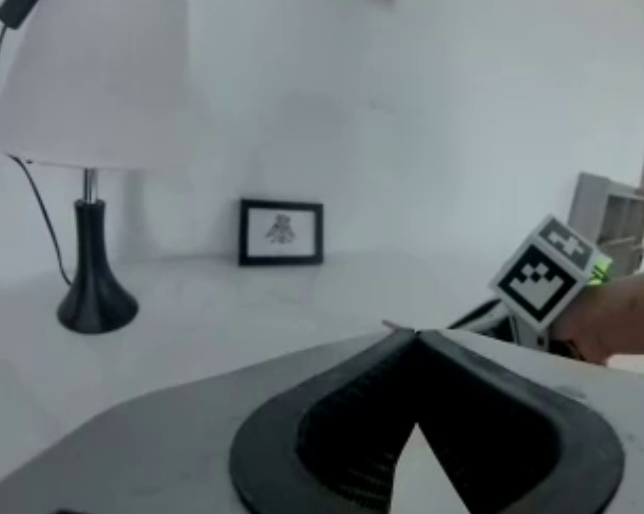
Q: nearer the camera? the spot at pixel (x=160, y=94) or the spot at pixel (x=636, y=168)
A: Looks like the spot at pixel (x=160, y=94).
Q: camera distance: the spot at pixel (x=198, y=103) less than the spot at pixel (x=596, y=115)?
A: Yes
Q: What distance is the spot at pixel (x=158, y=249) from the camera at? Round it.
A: I'd say 0.55 m.
